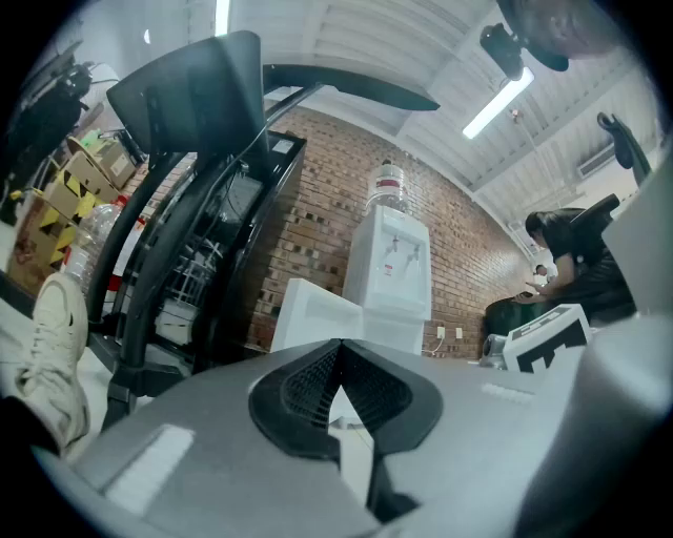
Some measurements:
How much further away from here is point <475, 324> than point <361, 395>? 110.2 cm more distance.
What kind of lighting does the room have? Bright white ceiling tube lights.
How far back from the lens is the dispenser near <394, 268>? Roughly 59.1 cm.
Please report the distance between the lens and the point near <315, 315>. Maybe 33.6 cm.
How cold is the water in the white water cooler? Can't tell from a photo.
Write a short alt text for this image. Fisheye view past a black gripper of a white water cooler against a brick wall, with an office chair, boxes and a seated person nearby.
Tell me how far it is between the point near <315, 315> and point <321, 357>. Roughly 26.0 cm.
